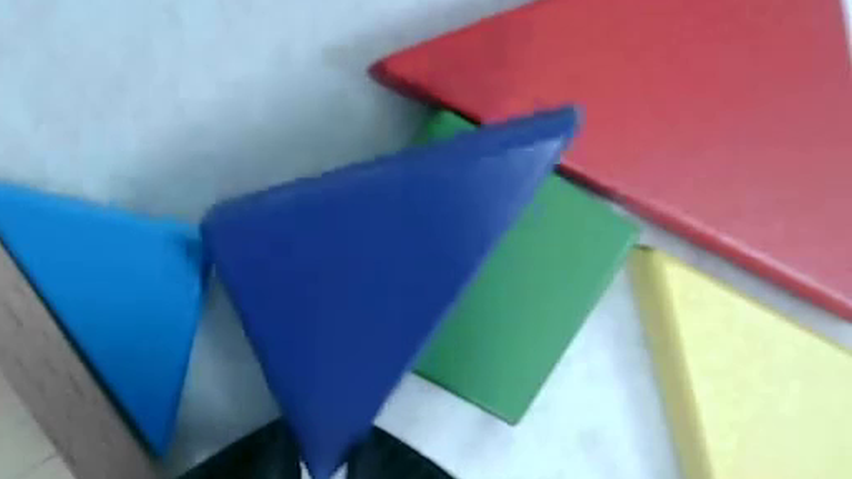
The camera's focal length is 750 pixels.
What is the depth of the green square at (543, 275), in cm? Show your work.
Actual span ≈ 3.5 cm
Opposite edges: (464, 396), (594, 198)
Apparent span = √((594 − 464)² + (396 − 198)²) = 237 px
Depth = focal length × actual span / apparent span = 750 × 3.5 / 237 = 11.1 cm
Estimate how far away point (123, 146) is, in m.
0.106
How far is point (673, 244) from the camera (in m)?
0.121
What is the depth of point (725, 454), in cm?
12.2
